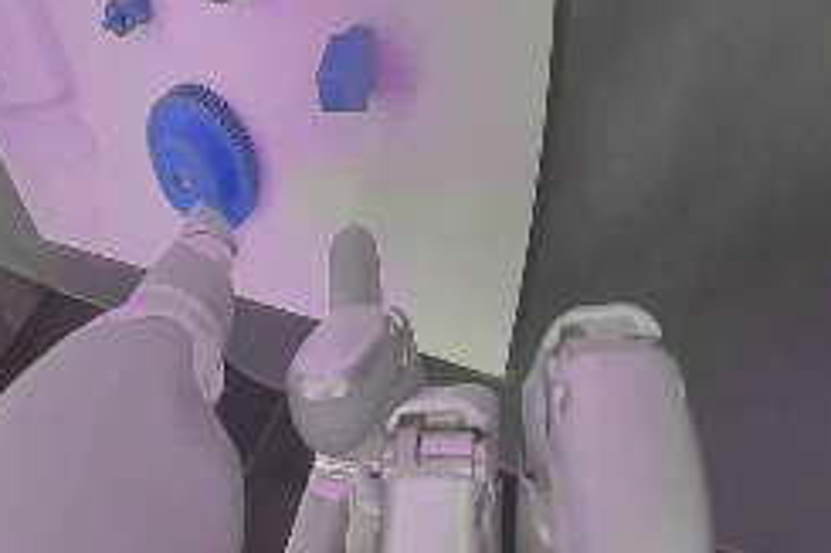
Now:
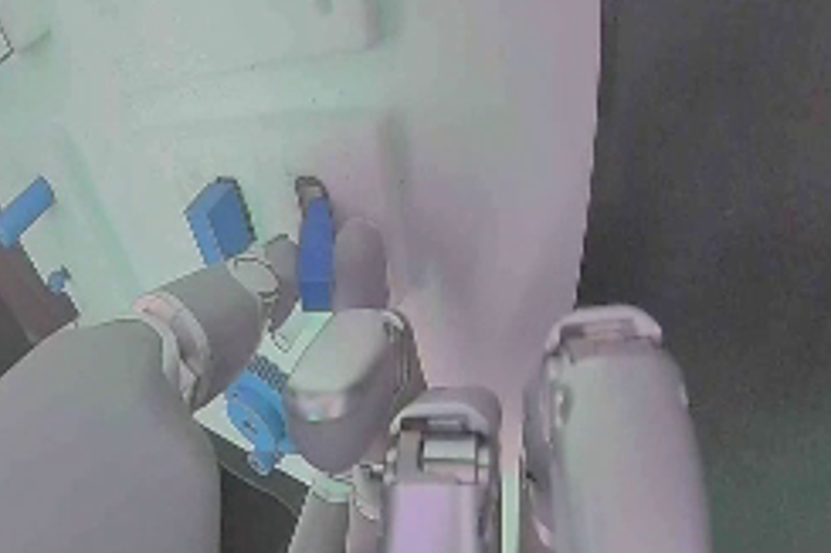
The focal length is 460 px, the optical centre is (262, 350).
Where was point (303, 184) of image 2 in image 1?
out of view
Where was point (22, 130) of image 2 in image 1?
out of view
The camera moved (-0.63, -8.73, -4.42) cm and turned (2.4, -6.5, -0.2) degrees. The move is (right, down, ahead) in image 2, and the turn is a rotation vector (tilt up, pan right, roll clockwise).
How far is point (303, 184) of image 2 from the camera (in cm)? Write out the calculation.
In image 1: out of view, so can't triangulate
Estimated depth ≈ 13.4 cm
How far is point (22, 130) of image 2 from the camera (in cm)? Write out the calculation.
In image 1: out of view, so can't triangulate
Estimated depth ≈ 25.0 cm
